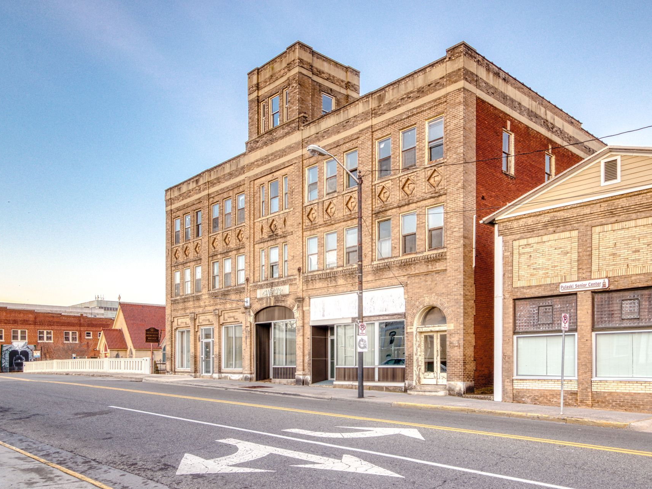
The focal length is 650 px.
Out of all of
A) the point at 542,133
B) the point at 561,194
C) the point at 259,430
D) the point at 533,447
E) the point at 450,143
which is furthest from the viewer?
the point at 542,133

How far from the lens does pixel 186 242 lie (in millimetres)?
38719

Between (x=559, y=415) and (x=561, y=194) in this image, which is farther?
(x=561, y=194)

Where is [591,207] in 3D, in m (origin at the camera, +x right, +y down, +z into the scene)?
(7.44, -1.03, 17.97)

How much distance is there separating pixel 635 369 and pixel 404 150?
38.2ft

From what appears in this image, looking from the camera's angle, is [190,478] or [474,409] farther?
[474,409]

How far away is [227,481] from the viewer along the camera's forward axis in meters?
8.18

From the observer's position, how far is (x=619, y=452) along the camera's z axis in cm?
969

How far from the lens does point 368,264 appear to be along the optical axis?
83.8 feet

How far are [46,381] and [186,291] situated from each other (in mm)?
10685

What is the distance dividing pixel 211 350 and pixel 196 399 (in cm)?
1661

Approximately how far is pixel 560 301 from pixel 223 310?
66.5 feet

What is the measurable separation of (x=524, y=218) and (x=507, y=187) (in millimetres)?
5169

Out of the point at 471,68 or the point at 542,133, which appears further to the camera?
the point at 542,133

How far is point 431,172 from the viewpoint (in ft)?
76.8

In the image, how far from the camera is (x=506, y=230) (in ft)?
66.1

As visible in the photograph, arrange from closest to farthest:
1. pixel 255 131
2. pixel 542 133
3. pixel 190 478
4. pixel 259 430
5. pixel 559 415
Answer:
pixel 190 478 < pixel 259 430 < pixel 559 415 < pixel 542 133 < pixel 255 131

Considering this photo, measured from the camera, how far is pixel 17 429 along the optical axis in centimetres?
1343

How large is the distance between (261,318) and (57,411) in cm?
1596

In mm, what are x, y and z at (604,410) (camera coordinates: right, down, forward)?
(7257, 4318, 16709)

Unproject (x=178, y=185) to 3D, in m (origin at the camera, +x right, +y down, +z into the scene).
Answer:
(-9.05, -3.59, 39.70)

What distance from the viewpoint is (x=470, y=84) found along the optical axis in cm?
2276

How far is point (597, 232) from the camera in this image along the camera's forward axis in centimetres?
1780
